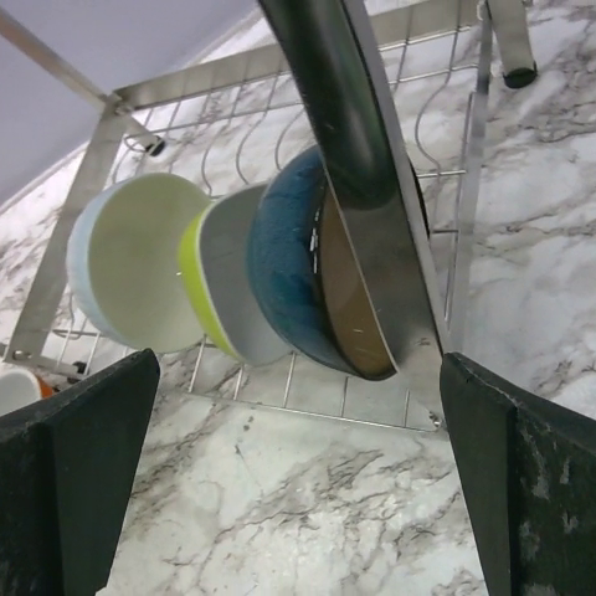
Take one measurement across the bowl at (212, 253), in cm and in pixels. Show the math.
Real size ≈ 9.2 cm
Opposite edges: (218, 201), (241, 361)
Size in the image = √((241 − 218)² + (361 − 201)²) = 162 px
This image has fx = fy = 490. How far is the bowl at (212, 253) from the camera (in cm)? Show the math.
Distance = focal length × real size / size in the image = 490 × 9.2 / 162 = 27.8 cm
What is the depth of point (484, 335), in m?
0.30
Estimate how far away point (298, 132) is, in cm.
44.9
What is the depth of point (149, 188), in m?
0.32
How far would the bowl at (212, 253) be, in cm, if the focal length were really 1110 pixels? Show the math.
Distance = focal length × real size / size in the image = 1110 × 9.2 / 162 = 63.0 cm
